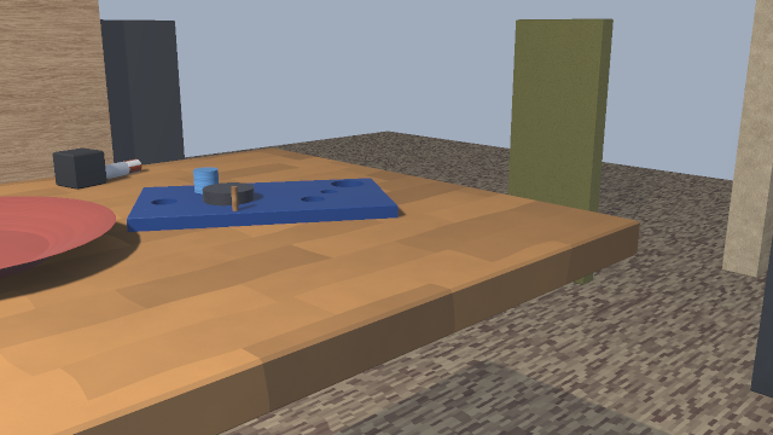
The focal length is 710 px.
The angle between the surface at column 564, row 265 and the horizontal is 90°.
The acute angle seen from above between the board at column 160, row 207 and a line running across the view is 12°.
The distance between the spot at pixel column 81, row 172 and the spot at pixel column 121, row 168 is 6 centimeters.
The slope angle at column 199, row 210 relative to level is 2°.
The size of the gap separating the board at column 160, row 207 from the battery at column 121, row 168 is 10 centimeters.
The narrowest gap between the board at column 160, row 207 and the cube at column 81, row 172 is 8 centimeters.
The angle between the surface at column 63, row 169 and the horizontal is 90°.
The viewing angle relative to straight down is 75°.
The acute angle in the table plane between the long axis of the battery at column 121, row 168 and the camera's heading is 27°.
